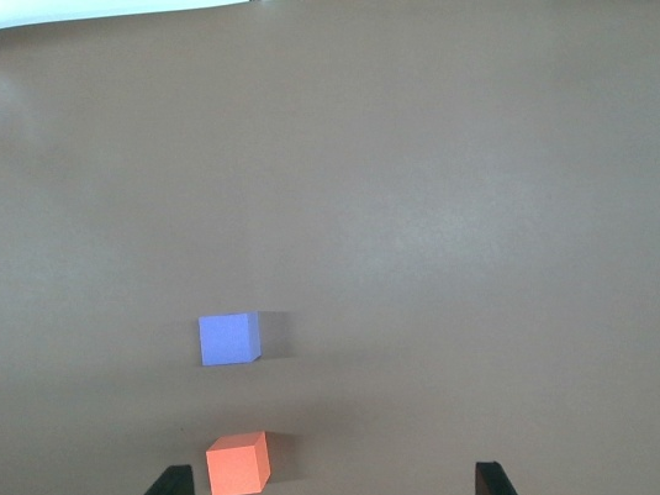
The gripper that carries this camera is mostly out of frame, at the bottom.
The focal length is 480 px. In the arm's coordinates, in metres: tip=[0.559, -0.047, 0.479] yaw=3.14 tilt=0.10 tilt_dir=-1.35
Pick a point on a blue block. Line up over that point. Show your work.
Blue block: at (228, 336)
Spot straight below the gripper: (363, 335)
Error right in the image ≈ -0.163 m
Error up in the image ≈ 0.008 m
Image right, in the arm's axes = (cos(yaw), sin(yaw)) = (cos(3.14), sin(3.14)) = (-1.000, 0.002)
Image up, in the arm's axes = (-sin(yaw), cos(yaw)) = (-0.002, -1.000)
Move = error right * image right + error up * image up = -0.163 * (-1.000, 0.002) + 0.008 * (-0.002, -1.000) = (0.163, -0.008) m
Goal = tip + move = (0.559, -0.047) + (0.163, -0.008) = (0.722, -0.055) m
Length of the move = sqrt(0.163^2 + (-0.008)^2) = 0.163 m
Lined up before the move (within 0.02 m)? 0.163 >= 0.02, so no
